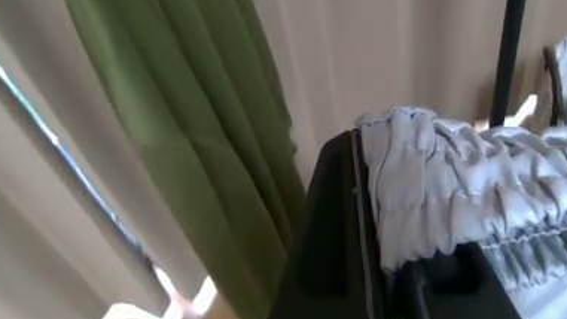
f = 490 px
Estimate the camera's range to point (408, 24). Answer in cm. approx. 74.8 cm
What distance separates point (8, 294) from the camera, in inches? approx. 30.6 in
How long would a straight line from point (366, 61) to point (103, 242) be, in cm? approx. 50.2 cm
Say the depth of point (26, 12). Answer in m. approx. 0.523 m
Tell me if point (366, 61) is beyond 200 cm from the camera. nope
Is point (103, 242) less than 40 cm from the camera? nope
